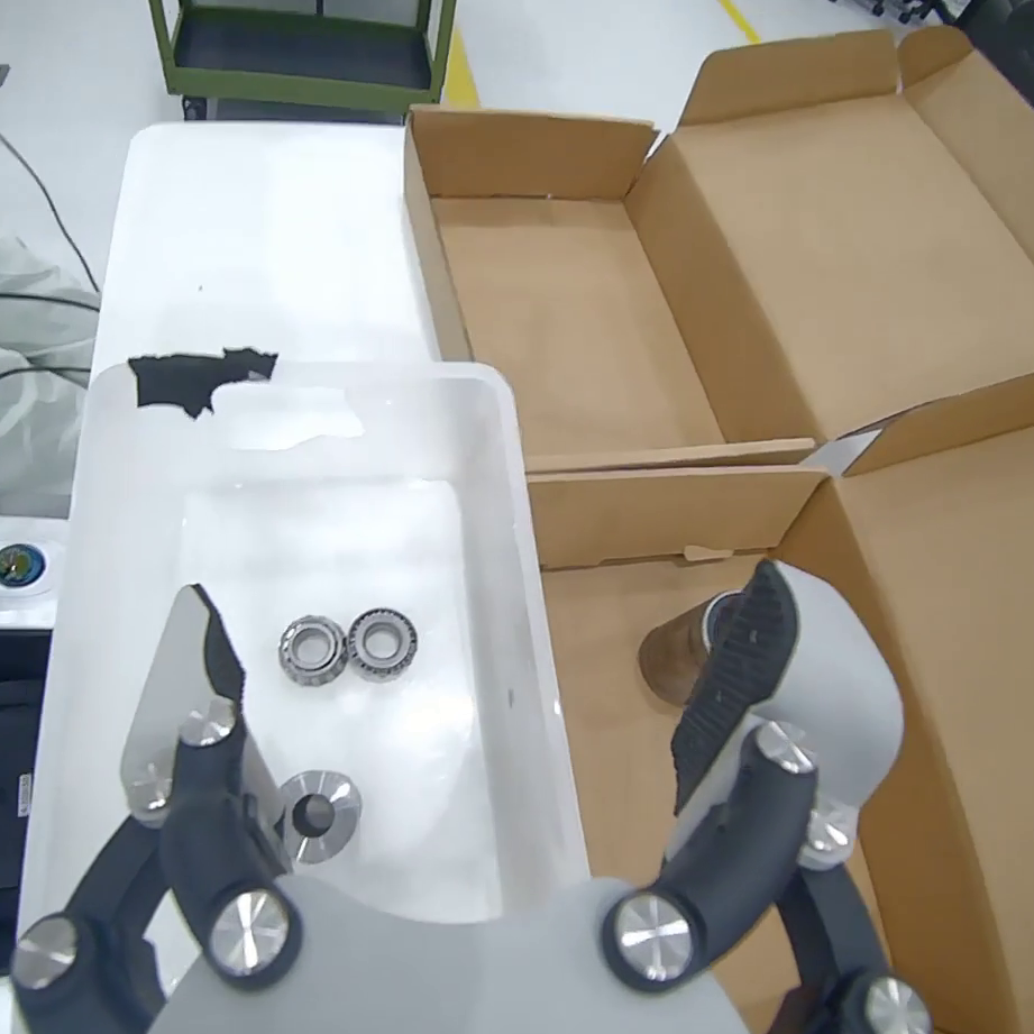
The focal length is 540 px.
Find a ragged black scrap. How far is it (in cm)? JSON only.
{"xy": [198, 377], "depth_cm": 25.9}
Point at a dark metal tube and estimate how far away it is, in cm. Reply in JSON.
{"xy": [666, 659], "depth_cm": 29.9}
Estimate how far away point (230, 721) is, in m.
0.087
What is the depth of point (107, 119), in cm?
122.7
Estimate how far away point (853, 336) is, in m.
0.347
